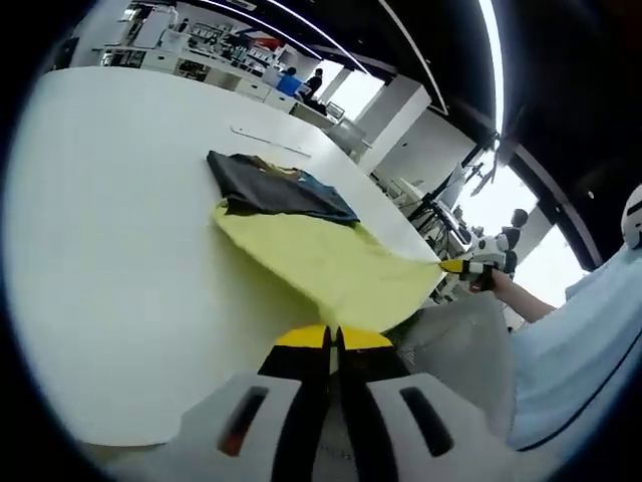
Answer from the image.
The extra depth of point (334,94) over point (250,276) is 5257 mm.
The scene depth at the garment at pixel (269,185) is 360 mm.
Between point (464,144) and point (244,311), the object deeper in the scene is point (464,144).
Depth-wise, point (233,222) exceeds point (213,290) by 69 mm.
